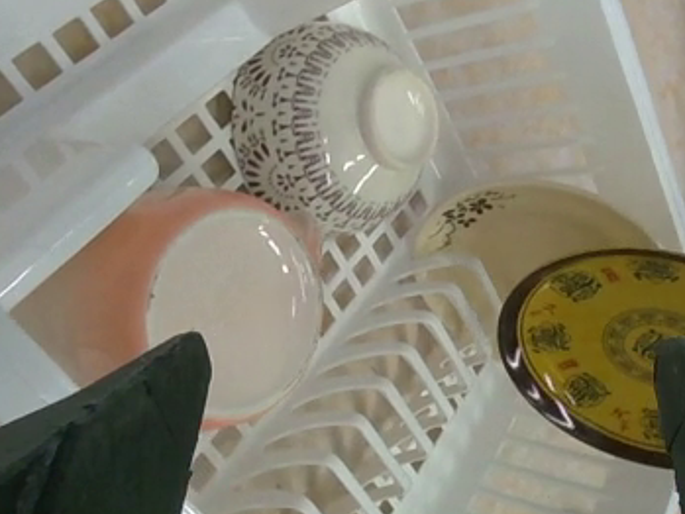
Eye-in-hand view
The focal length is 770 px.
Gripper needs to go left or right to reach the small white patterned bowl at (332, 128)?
left

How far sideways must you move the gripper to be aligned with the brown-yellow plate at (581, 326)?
right by 7.4 centimeters

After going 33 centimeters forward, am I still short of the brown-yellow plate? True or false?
false

